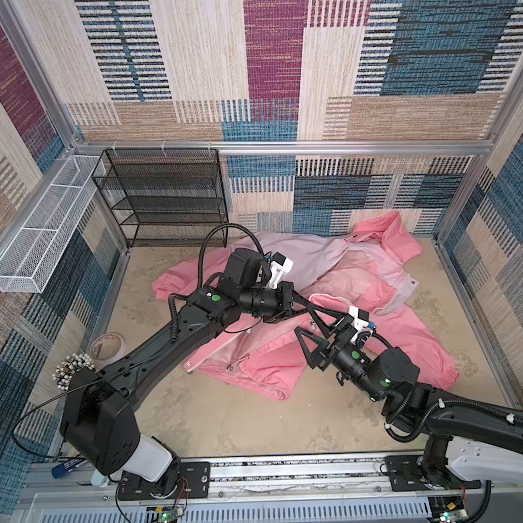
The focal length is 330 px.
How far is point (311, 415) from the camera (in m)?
0.844
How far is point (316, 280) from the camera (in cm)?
106.0
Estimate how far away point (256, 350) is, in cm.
84.6
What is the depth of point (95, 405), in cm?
47.5
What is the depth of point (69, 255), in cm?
93.9
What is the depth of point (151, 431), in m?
0.825
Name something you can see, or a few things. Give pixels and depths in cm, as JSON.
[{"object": "black wire shelf rack", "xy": [158, 196], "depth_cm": 111.9}, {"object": "white wire mesh basket", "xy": [27, 263], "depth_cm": 71.4}]
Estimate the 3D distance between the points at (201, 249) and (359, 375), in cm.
40.7
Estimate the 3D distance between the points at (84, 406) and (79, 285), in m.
0.620
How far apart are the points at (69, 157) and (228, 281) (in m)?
0.649
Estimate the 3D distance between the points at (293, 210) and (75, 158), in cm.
68.2
